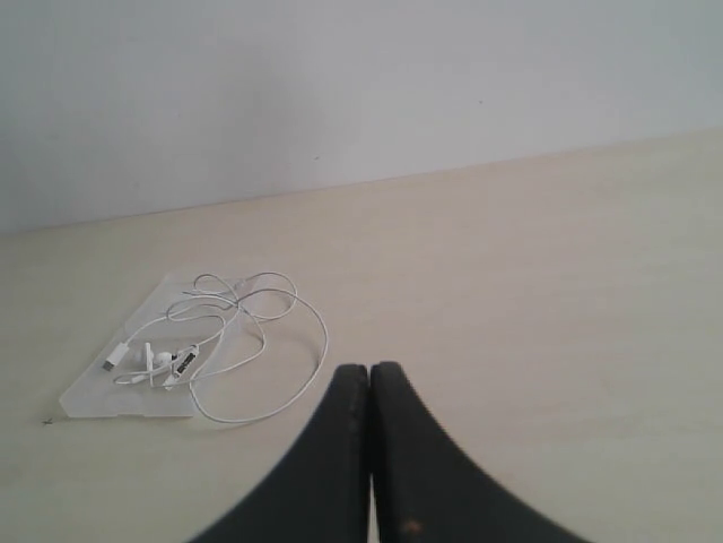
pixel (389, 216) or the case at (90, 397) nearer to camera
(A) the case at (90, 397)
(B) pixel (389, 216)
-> (A) the case at (90, 397)
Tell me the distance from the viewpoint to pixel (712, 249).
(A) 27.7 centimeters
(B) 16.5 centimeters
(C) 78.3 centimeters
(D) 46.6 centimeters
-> (D) 46.6 centimeters
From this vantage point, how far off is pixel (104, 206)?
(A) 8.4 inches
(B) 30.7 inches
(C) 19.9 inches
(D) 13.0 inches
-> (B) 30.7 inches
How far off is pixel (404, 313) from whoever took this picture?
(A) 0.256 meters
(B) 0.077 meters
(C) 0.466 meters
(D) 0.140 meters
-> (C) 0.466 meters
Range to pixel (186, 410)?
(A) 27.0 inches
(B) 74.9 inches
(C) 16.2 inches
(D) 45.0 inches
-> (C) 16.2 inches
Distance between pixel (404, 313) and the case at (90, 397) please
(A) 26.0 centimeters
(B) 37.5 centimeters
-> (A) 26.0 centimeters
